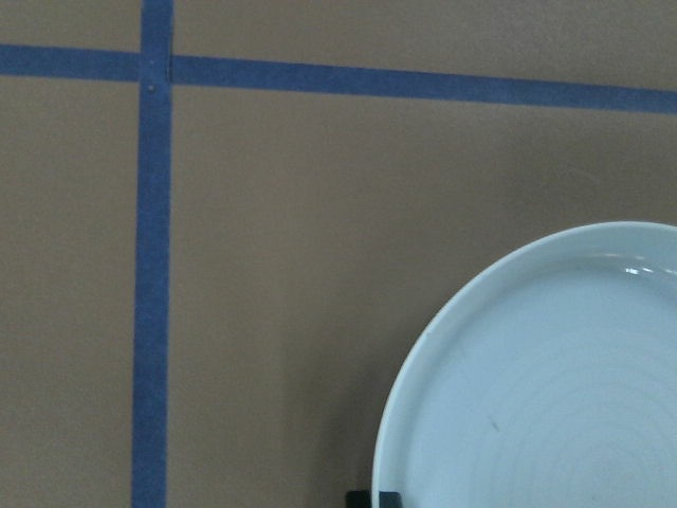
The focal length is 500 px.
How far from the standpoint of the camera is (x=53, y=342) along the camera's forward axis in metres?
0.156

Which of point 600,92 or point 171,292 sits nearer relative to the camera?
point 171,292

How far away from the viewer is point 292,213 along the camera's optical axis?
0.174 m

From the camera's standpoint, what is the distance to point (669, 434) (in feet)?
0.592

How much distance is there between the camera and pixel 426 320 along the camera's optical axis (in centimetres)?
18.0

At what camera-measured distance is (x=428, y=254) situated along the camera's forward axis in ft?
0.598

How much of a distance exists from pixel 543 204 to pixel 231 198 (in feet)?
0.387

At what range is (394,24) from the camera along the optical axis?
187mm

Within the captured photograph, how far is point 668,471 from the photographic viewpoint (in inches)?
7.07

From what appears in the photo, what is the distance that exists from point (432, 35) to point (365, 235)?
8.2 cm

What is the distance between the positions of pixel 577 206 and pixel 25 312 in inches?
7.83

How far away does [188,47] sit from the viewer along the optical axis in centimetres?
17.2

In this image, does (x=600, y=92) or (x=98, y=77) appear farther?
(x=600, y=92)

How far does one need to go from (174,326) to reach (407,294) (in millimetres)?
81

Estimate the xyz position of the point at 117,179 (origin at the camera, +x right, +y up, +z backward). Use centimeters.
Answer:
(-7.3, 2.8, -16.4)

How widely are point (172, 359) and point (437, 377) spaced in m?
0.087

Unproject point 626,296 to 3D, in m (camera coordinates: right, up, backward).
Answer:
(0.105, -0.012, -0.181)

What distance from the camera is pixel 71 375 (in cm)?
15.7

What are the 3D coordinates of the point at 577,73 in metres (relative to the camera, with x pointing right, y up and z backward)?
(0.096, 0.076, -0.200)

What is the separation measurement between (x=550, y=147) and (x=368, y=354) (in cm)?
10.8
